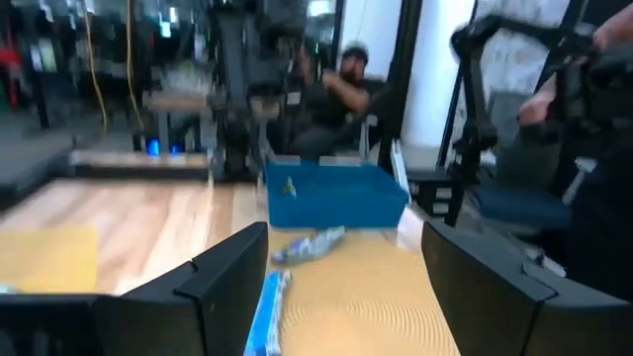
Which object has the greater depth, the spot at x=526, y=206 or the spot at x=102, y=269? The farther one is the spot at x=526, y=206.
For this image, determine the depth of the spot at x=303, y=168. I'd say 0.70 m.
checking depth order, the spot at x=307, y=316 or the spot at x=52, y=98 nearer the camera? Going with the spot at x=307, y=316.
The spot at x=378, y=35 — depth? The depth is 3.65 m.
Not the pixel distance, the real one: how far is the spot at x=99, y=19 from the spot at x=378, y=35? Roughly 3.07 m in a straight line.
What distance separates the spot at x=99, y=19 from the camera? Roughly 3.43 m from the viewpoint.
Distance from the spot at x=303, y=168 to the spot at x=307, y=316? Looks like 0.37 m.
